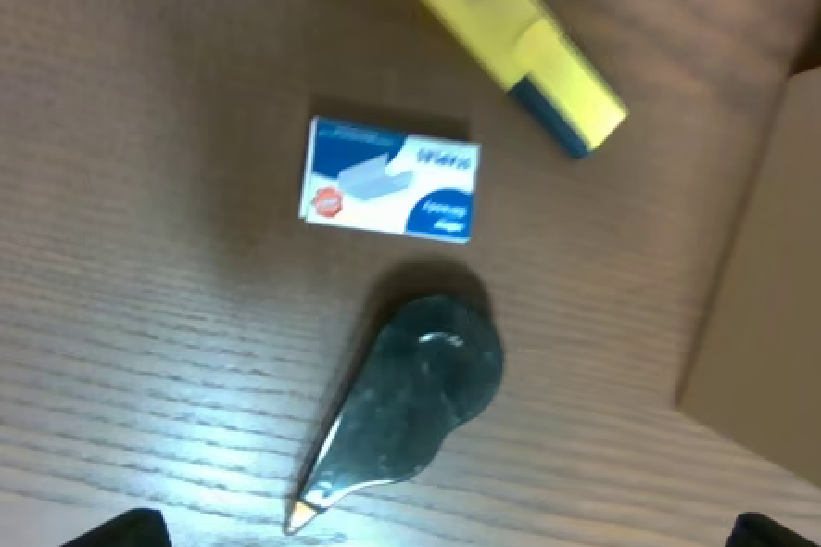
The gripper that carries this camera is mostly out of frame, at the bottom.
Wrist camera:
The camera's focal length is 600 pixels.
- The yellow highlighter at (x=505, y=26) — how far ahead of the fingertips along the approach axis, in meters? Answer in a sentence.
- Moving straight along its axis, the tool tip reaches the level of the yellow highlighter at (x=505, y=26) after 0.137 meters.
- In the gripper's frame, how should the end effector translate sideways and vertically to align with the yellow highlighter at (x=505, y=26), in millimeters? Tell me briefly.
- The gripper should go 20 millimeters right and 75 millimeters up.
